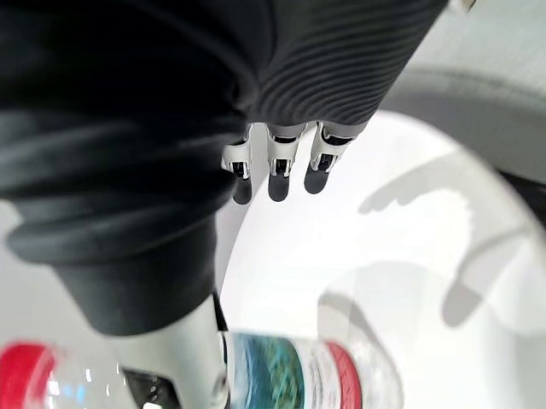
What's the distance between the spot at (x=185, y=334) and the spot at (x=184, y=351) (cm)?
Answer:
Approx. 0.6 centimetres.
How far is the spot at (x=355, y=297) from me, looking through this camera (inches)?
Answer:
Approx. 9.3 inches.
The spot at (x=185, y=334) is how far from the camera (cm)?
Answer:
Approx. 7.0 centimetres.
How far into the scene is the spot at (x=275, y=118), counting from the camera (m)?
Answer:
Approx. 0.079 metres.
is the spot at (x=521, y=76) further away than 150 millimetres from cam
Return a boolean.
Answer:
True
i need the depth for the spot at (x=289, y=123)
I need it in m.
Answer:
Approx. 0.084 metres.
